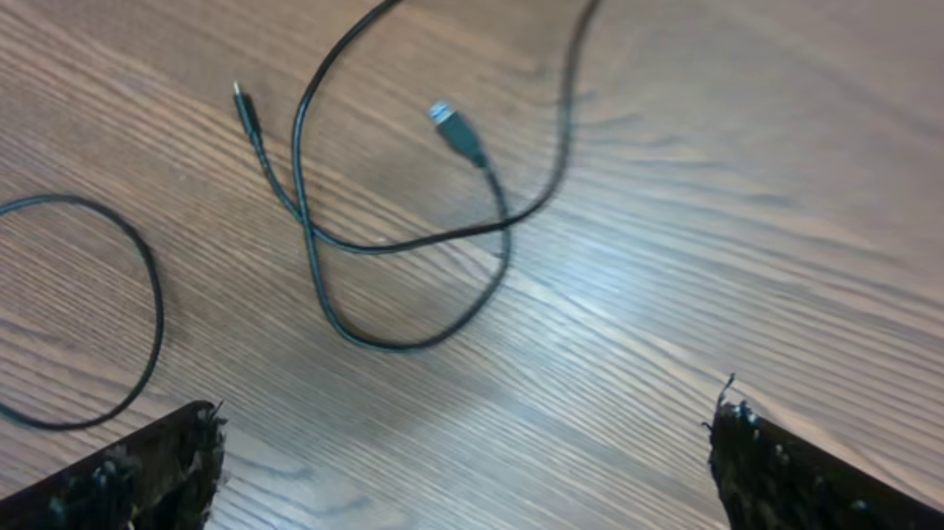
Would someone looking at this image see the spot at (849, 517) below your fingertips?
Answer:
yes
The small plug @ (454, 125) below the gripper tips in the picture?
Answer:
no
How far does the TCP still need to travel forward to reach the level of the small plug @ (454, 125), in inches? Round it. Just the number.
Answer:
9
